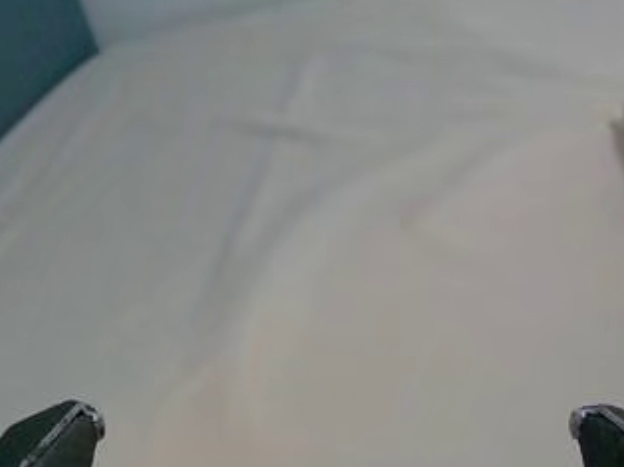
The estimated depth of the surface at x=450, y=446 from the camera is 0.366 m.
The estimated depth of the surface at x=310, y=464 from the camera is 0.381 m.
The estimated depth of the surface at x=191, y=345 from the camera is 0.490 m.
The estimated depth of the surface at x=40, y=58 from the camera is 0.942 m.
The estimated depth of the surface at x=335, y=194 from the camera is 0.596 m.
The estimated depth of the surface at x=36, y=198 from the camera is 0.756 m.
